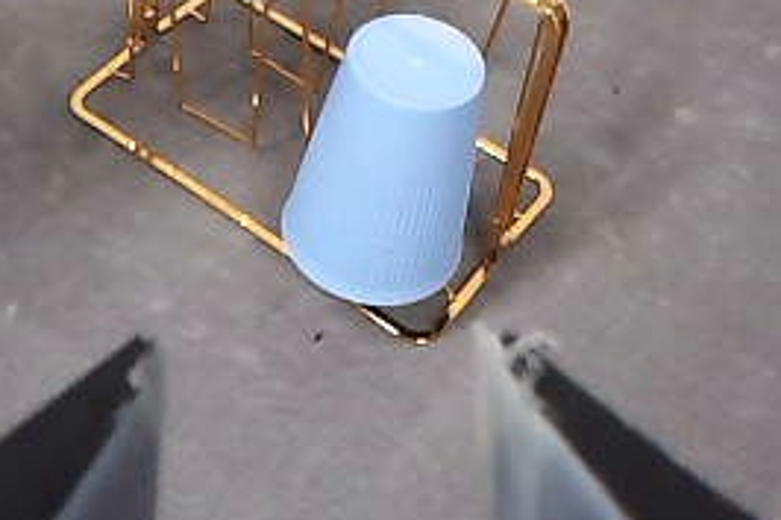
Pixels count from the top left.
**Question:** How long is the blue cup near (386, 177) at its longest point, in centimetres? Number only.
**Answer:** 12.1

**Question:** narrower than 3 centimetres, the blue cup near (386, 177)?
**Answer:** no

